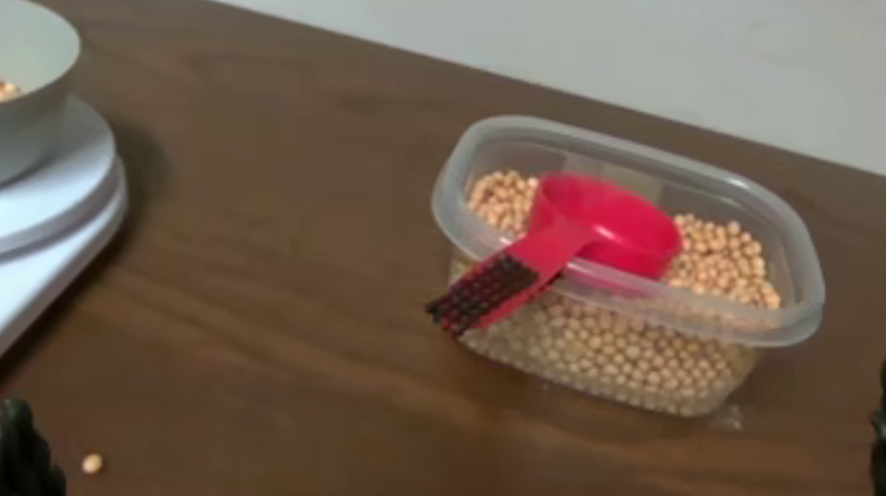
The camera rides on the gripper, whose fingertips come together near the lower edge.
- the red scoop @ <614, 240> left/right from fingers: right by 72 mm
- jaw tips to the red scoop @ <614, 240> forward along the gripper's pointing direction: 236 mm
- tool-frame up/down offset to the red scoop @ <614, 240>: down by 101 mm
